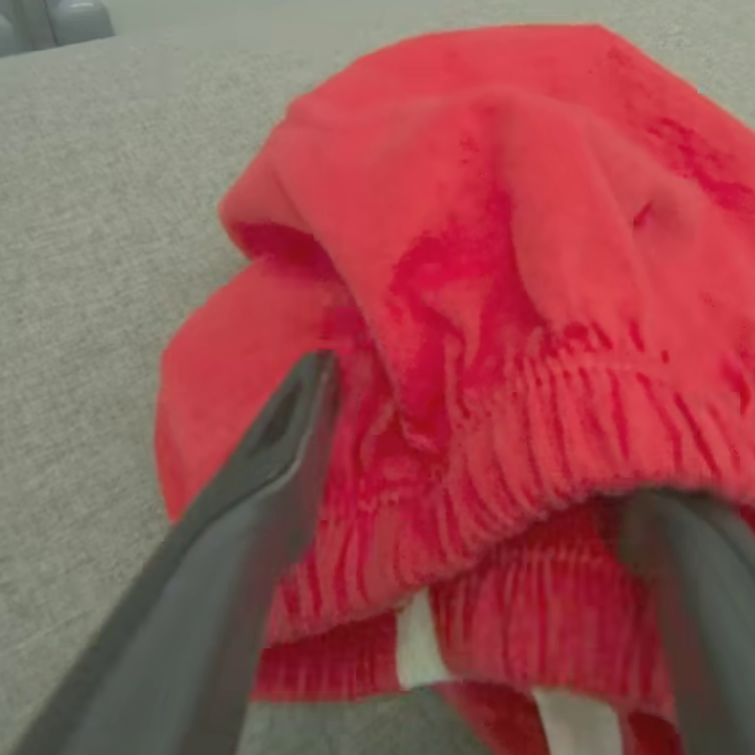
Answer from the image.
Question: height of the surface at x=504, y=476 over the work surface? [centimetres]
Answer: 7.8 centimeters

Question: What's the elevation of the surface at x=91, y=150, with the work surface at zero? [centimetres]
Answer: 0.0 centimeters

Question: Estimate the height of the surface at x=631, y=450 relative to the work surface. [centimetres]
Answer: 8.5 centimeters

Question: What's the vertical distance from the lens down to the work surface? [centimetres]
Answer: 15.0 centimeters

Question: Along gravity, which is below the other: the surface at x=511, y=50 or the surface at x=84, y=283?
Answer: the surface at x=84, y=283

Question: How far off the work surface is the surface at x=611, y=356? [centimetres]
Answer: 8.5 centimeters

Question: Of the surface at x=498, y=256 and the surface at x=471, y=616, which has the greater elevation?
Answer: the surface at x=498, y=256

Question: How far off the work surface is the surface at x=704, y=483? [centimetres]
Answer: 8.4 centimeters

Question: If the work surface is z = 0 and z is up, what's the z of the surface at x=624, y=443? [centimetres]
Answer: 8.5 centimeters

